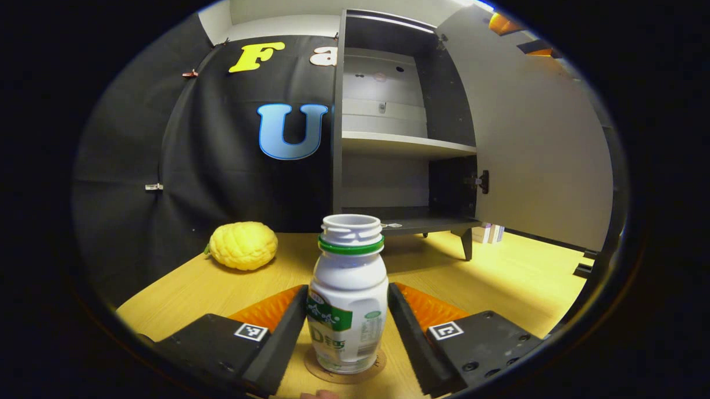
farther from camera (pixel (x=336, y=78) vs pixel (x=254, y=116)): pixel (x=254, y=116)
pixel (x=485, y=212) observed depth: 35.8 cm
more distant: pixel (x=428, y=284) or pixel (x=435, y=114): pixel (x=435, y=114)
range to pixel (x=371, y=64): 58.1 cm
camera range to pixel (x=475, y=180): 39.4 cm
